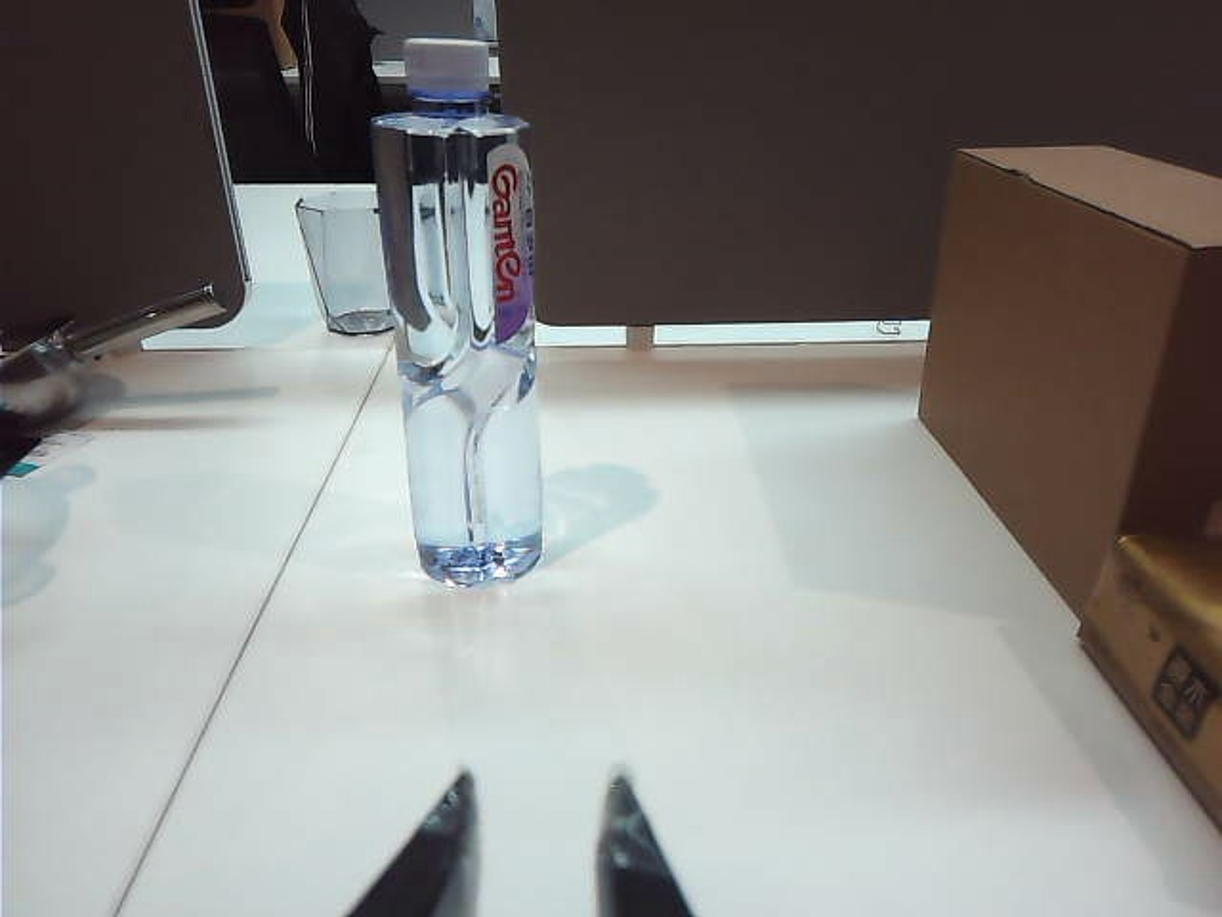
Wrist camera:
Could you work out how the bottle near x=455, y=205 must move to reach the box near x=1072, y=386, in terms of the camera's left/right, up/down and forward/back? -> right by 26.7 centimeters, then down by 6.5 centimeters, then forward by 5.8 centimeters
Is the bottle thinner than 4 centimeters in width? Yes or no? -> no
